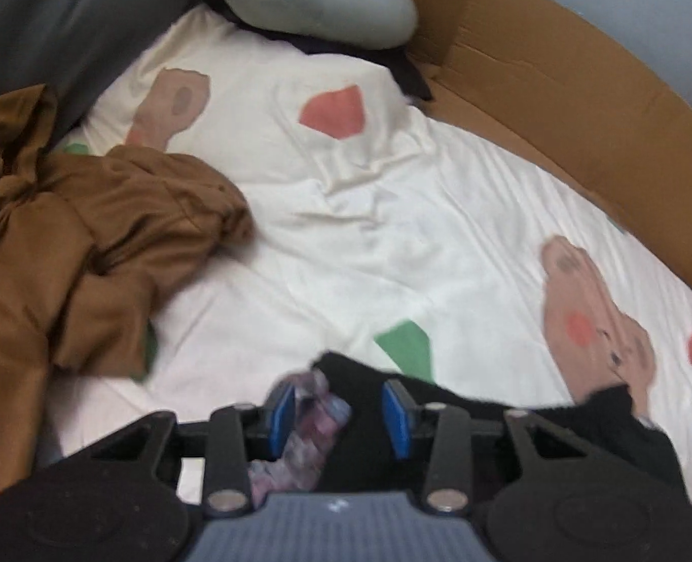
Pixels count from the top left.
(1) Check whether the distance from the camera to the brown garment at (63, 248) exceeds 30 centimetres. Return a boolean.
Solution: false
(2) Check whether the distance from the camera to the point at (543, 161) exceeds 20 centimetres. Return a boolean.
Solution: true
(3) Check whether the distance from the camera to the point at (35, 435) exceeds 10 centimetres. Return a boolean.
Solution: true
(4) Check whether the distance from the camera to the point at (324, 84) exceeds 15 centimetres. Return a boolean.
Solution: true
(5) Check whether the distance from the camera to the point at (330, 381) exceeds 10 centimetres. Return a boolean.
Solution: true
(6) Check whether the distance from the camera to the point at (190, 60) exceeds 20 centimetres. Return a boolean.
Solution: true
